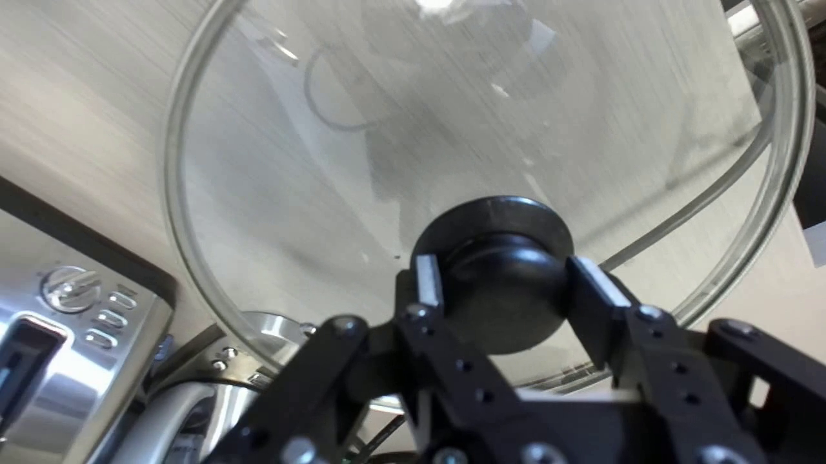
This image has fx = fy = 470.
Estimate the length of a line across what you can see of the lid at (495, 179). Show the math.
True size ~ 25.8 cm
Edges: (164, 179), (796, 179)
Size in pixels = 796 - 164 = 632 px
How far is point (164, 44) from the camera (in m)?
0.267
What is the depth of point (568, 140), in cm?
30.9
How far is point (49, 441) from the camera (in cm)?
28.5
